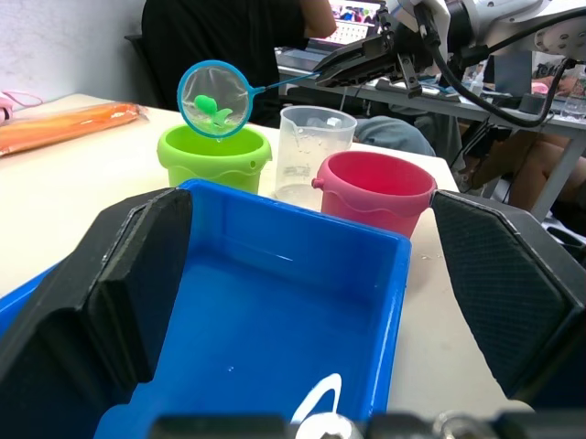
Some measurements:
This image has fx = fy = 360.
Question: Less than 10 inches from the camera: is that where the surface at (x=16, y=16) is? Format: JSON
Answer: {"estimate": false}

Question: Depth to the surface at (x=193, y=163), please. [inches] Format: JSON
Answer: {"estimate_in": 13.8}

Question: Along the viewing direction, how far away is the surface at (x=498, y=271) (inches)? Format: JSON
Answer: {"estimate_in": 2.7}

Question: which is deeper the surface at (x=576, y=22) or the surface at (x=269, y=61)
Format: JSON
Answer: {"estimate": "surface at (x=269, y=61)"}

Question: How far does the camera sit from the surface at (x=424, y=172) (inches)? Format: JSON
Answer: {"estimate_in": 14.1}

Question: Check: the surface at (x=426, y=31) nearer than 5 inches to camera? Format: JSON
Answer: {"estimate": false}

